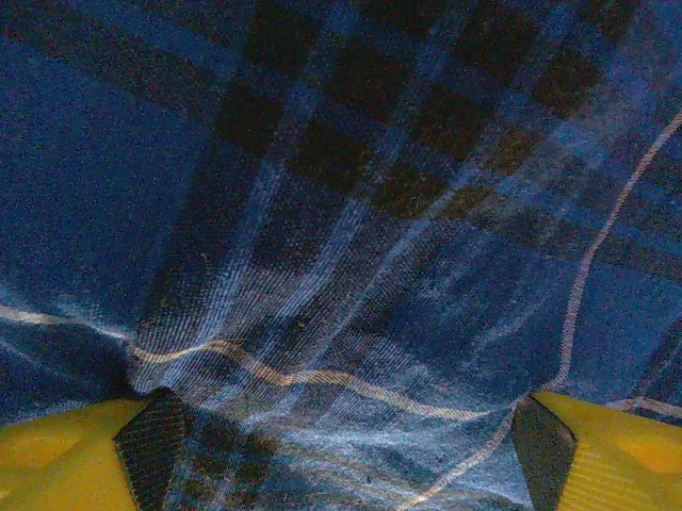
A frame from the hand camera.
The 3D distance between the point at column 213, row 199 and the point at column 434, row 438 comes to 8.0 centimeters.
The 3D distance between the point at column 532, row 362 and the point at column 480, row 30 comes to 7.5 centimeters.
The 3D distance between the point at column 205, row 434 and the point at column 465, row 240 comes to 7.4 centimeters.
